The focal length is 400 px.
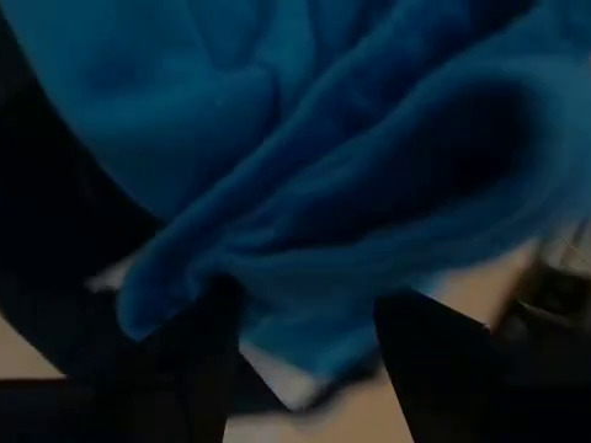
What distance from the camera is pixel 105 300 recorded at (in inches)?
4.82

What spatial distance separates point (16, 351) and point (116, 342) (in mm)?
51

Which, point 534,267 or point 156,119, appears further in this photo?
point 534,267

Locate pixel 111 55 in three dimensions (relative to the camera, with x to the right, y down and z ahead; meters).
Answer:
(-0.046, -0.042, 0.098)

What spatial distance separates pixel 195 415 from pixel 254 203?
52 millimetres

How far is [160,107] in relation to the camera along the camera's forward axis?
0.332 ft

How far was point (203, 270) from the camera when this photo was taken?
0.102 metres

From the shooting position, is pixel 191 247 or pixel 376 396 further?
pixel 376 396

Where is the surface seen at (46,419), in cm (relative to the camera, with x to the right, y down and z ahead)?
(-2.2, 1.8, 3.4)

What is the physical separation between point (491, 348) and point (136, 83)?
99 mm

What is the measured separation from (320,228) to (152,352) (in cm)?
5.1

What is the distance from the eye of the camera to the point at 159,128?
0.101 m

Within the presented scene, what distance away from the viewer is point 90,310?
121 millimetres

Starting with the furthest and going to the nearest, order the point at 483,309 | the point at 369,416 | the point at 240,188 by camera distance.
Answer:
the point at 483,309 → the point at 369,416 → the point at 240,188

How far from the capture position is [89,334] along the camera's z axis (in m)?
0.120

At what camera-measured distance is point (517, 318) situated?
32.3 centimetres

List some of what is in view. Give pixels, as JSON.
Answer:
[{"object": "blue garment", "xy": [298, 289]}]

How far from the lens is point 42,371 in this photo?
14.5 cm
